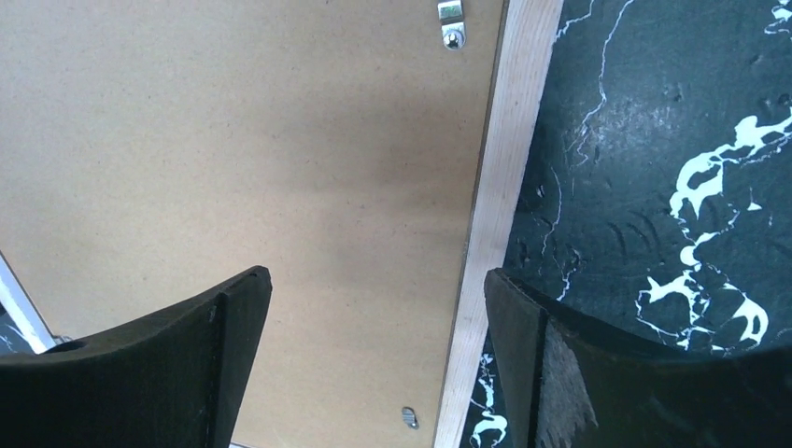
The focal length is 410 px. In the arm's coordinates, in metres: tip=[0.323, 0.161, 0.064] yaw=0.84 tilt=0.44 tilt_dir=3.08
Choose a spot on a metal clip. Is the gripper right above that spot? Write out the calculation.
Metal clip: at (452, 28)
Spot straight below the gripper: (407, 214)
Gap right in the image ≈ 0.016 m
Gap up in the image ≈ 0.080 m
Image right, in the arm's axes = (cos(yaw), sin(yaw)) = (cos(0.84), sin(0.84)) = (0.667, 0.745)
Image up, in the arm's axes = (-sin(yaw), cos(yaw)) = (-0.745, 0.667)
Move = gap right · image right + gap up · image up = 0.016 · (0.667, 0.745) + 0.080 · (-0.745, 0.667) = (-0.049, 0.065) m
Target = tip + move = (0.323, 0.161) + (-0.049, 0.065) = (0.274, 0.226) m
Length of the move = √((-0.049)² + 0.065²) = 0.081 m
Lined up (within 0.02 m)? 0.081 ≥ 0.02, so no
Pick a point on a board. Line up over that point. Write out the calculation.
Board: at (237, 134)
Spot straight below the gripper: (407, 214)
Gap right in the image ≈ -0.083 m
Gap up in the image ≈ 0.032 m
Image right, in the arm's axes = (cos(yaw), sin(yaw)) = (cos(0.84), sin(0.84)) = (0.667, 0.745)
Image up, in the arm's axes = (-sin(yaw), cos(yaw)) = (-0.745, 0.667)
Move = gap right · image right + gap up · image up = -0.083 · (0.667, 0.745) + 0.032 · (-0.745, 0.667) = (-0.079, -0.040) m
Target = tip + move = (0.323, 0.161) + (-0.079, -0.040) = (0.244, 0.121) m
Length of the move = √((-0.079)² + (-0.040)²) = 0.089 m
Lined up before the move (within 0.02 m)? 0.089 ≥ 0.02, so no
